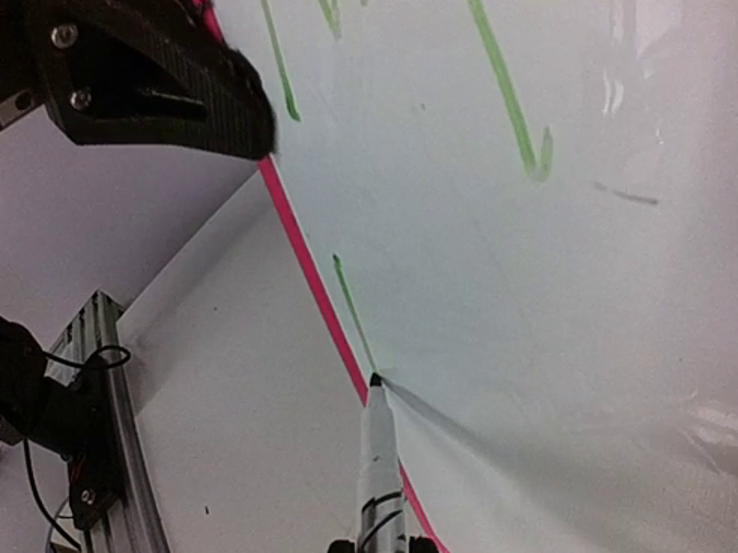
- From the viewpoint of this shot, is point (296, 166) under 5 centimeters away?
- No.
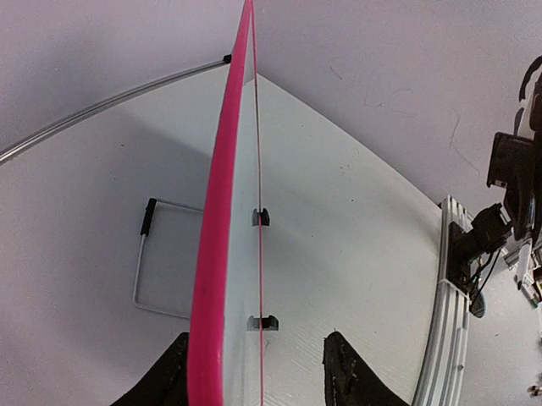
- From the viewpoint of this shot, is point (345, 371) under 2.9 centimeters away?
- No.
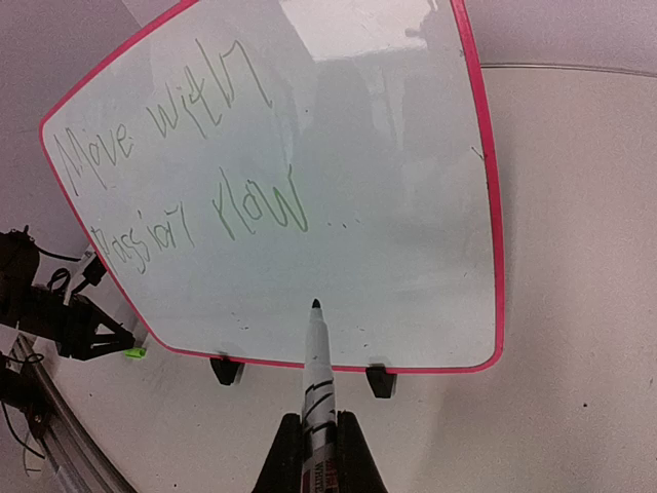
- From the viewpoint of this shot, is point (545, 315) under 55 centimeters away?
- Yes.
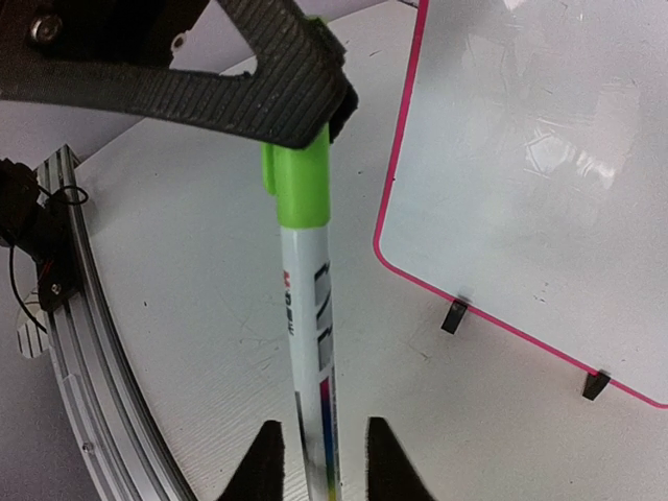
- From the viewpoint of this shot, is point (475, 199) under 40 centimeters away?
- Yes.
